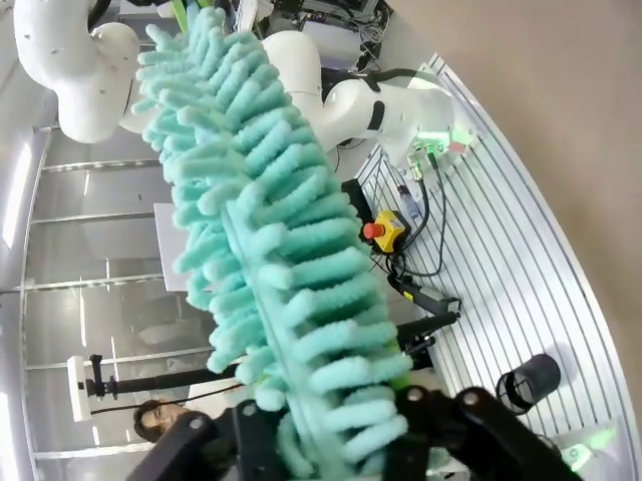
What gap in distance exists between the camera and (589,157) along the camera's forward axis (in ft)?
1.10

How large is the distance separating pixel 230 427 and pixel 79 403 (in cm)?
34.7

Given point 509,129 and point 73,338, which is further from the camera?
point 73,338

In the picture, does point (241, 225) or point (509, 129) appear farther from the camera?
point (509, 129)

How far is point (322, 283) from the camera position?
126 millimetres

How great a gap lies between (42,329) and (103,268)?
2.612 feet

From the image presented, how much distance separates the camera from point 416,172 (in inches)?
28.92

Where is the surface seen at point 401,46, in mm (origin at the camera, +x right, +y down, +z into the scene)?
(480, -1205, 1890)

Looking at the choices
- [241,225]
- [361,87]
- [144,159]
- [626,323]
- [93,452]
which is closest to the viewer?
[241,225]

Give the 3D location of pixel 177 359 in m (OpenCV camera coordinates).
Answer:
(-1.193, 0.924, 2.712)

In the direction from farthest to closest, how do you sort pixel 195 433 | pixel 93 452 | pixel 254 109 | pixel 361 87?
pixel 93 452 → pixel 361 87 → pixel 254 109 → pixel 195 433

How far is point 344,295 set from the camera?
12.1 centimetres

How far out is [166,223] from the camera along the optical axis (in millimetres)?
793

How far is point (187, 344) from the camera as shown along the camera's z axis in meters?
2.86

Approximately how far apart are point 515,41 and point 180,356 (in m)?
3.01

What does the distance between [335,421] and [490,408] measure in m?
0.04

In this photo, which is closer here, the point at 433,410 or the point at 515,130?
the point at 433,410

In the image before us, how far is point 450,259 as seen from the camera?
751 millimetres

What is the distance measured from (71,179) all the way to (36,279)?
99.3 centimetres

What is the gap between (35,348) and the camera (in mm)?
2216

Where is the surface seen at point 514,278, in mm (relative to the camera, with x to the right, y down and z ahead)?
(360, 57, 606)

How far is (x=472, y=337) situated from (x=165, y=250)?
68.0 cm

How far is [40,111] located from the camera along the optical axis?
2.55 meters
